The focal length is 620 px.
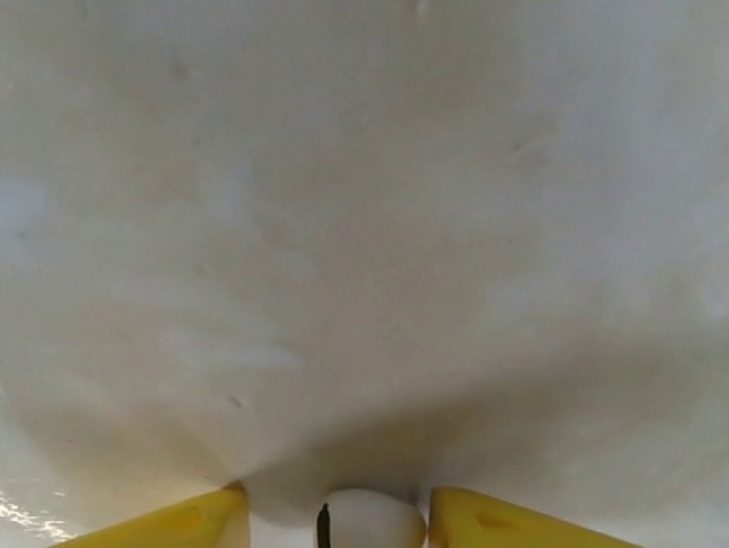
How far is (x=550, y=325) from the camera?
0.072 metres

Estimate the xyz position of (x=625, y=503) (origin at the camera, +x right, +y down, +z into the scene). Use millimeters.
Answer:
(44, 39, 106)

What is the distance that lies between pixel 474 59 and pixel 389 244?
1.9 centimetres

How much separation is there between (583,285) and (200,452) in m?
0.052

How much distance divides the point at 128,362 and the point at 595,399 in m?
0.060

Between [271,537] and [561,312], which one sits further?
[271,537]

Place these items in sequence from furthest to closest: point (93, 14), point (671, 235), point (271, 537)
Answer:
1. point (271, 537)
2. point (671, 235)
3. point (93, 14)

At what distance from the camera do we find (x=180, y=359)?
0.068 meters

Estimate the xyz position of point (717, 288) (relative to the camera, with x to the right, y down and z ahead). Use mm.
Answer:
(40, 2, 72)

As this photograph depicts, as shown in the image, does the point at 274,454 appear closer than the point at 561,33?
No

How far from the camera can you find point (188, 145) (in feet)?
0.168

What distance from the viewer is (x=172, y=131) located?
0.164 feet

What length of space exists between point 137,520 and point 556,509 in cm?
6.7

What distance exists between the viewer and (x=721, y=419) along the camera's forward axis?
9.2 centimetres

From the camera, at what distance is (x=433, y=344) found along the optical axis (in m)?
0.072

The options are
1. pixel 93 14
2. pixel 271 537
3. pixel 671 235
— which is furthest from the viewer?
pixel 271 537

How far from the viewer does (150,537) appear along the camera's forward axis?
2.84 inches

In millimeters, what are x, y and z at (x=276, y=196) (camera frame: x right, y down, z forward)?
(-8, -7, 56)

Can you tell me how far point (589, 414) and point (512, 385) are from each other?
0.015 meters

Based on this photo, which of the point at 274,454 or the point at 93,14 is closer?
the point at 93,14

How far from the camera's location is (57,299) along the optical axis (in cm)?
6.0

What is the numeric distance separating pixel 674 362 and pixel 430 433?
0.107ft

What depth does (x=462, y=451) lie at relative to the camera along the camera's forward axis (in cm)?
8.8
